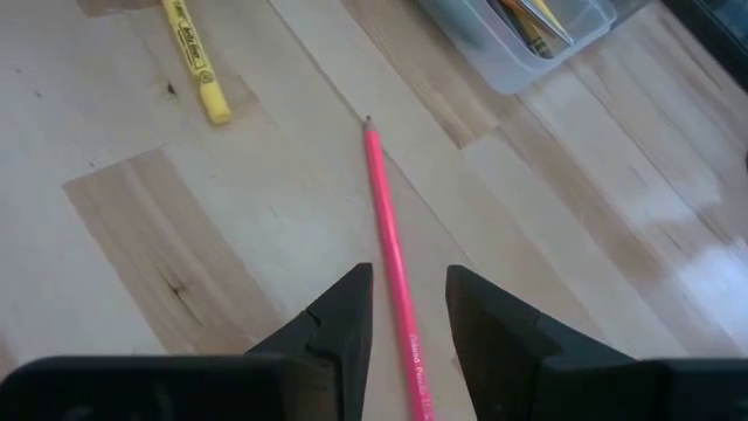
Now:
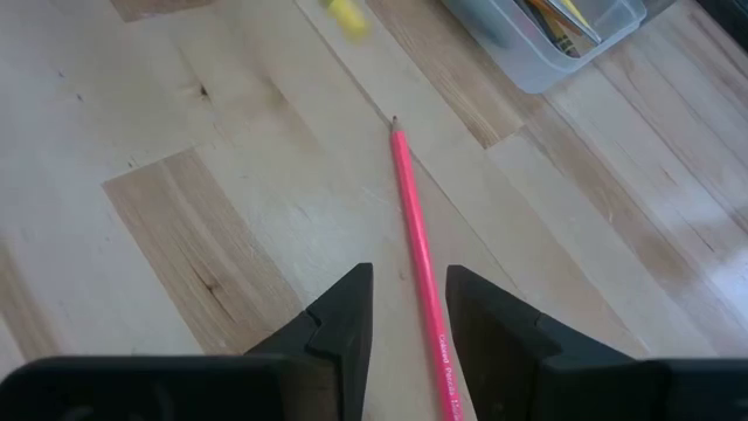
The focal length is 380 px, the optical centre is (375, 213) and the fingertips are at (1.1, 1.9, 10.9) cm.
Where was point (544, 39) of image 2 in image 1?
[516, 40]
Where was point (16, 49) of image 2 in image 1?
out of view
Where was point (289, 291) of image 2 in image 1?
[259, 294]
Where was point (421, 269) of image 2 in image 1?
[393, 270]
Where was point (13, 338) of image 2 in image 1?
out of view
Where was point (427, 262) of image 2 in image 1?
[399, 262]
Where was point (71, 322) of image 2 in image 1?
[27, 328]
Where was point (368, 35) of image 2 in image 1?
[344, 36]
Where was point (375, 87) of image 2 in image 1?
[349, 86]
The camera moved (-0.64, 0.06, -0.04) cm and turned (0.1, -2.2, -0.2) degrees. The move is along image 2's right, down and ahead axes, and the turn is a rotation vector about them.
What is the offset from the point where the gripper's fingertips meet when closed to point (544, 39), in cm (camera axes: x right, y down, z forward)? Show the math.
In image 1: (516, 40)
Lens distortion: small
Without the rotation = (516, 40) rotated by (-0.1, 2.2, 0.2) degrees = (533, 39)
Disparity in x = 533 − 544 = -11 px
Pixels from centre = 533 − 375 = 158 px
Depth = (focal length × move right − pixels from centre × move ahead) / disparity = (380 × (-0.64) − 158 × (-0.04)) / (-11) = (-243.2 − (-6.32)) / (-11) = -236.88 / (-11) = 21.5 cm
Right of the camera ≈ 9.6 cm
Down from the camera ≈ -10.0 cm
Offset = (right, down, depth) − fingertips = (9.6, -10.0, 21.5) − (1.1, 1.9, 10.9) = (8.5, -11.9, 10.6) cm
Would closing now pinch that exact spot? no
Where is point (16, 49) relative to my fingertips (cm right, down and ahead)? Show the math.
In image 1: out of view, so can't triangulate
Depth ≈ 15.9 cm
Right of the camera ≈ -15.2 cm
Down from the camera ≈ -6.9 cm
Offset = (right, down, depth) − fingertips = (-15.2, -6.9, 15.9) − (1.1, 1.9, 10.9) = (-16.3, -8.8, 5.0) cm
Would closing now pinch that exact spot? no
